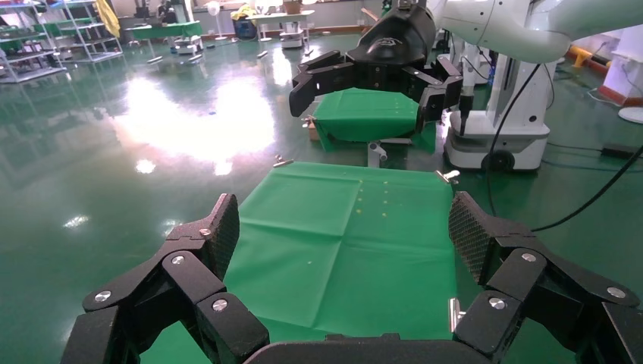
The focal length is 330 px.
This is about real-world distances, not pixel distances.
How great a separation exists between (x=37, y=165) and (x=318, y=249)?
9.988ft

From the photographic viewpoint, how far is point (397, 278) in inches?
28.83

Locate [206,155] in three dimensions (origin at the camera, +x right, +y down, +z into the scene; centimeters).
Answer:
(-98.9, -25.9, 281.6)

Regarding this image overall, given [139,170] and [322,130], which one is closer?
[322,130]

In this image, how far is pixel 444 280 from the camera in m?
0.727

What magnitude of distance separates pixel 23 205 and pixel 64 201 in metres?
0.253

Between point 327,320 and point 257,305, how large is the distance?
0.488ft

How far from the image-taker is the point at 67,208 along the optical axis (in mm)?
2222

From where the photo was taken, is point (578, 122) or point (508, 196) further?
point (578, 122)

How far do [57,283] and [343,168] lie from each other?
164.4 cm

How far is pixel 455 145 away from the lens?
7.540 ft

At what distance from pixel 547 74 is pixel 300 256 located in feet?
6.510

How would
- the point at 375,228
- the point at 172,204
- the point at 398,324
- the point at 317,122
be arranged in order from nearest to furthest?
the point at 398,324 < the point at 375,228 < the point at 317,122 < the point at 172,204

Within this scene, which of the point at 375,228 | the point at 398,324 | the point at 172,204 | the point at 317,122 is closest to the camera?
the point at 398,324

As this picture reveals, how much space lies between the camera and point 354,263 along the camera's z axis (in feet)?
2.541

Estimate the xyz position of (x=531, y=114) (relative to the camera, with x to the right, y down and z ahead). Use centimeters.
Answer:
(132.6, -45.3, 207.9)

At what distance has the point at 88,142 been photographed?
10.028 ft

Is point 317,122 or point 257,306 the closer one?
point 257,306

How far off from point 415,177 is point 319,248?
17.82 inches

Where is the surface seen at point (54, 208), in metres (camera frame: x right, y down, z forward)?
(-1.824, 0.150, 2.222)

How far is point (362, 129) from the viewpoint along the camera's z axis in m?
1.616

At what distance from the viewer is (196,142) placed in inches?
118.79

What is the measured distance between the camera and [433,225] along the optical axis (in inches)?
34.67
